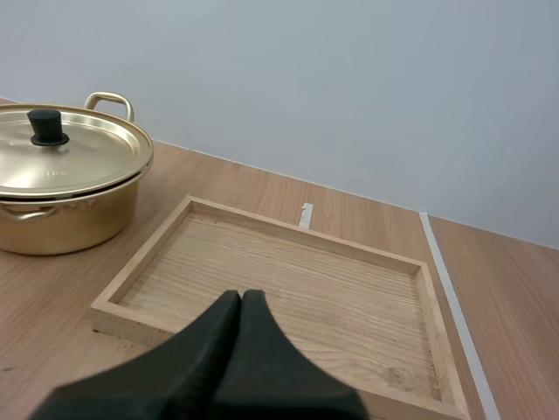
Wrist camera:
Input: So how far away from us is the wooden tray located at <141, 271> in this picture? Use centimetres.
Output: The depth is 27.3 cm.
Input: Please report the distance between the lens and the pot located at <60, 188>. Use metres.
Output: Around 0.241 m.
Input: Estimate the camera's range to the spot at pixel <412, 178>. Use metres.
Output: 0.463 m from the camera.
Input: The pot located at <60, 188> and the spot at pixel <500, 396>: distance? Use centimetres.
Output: approx 36.7 cm
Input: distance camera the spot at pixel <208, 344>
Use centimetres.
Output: 7.4 cm or so.
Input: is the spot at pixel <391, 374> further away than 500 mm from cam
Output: No
